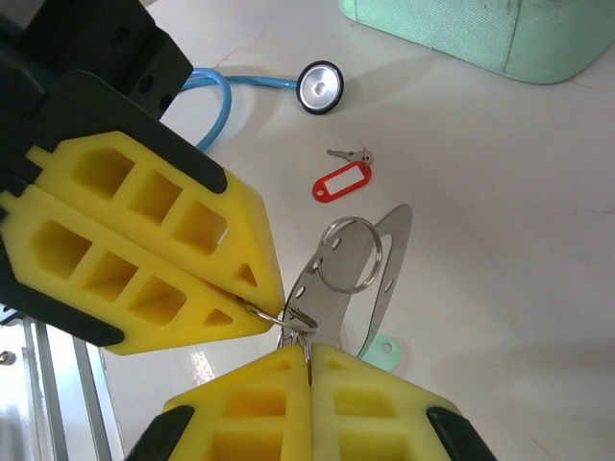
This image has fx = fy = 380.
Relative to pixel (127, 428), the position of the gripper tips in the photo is higher.
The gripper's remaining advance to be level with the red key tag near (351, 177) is 0.21 meters.
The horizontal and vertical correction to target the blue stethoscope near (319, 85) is 0.01 meters right and 0.04 meters up.
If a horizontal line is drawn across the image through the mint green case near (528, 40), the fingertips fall below it.
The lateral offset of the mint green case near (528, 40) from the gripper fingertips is 0.16 meters right.
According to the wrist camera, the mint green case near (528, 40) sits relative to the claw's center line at 0.07 meters up.
